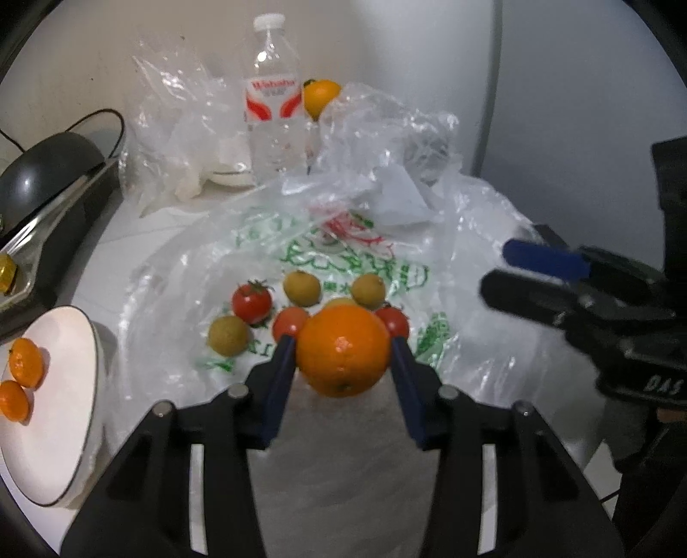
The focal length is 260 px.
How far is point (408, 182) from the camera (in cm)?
21.9
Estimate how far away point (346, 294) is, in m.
0.197
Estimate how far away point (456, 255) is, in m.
0.185
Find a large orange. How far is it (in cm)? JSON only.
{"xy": [343, 359], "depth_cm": 10.0}
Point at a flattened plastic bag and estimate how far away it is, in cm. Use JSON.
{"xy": [343, 450], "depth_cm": 11.6}
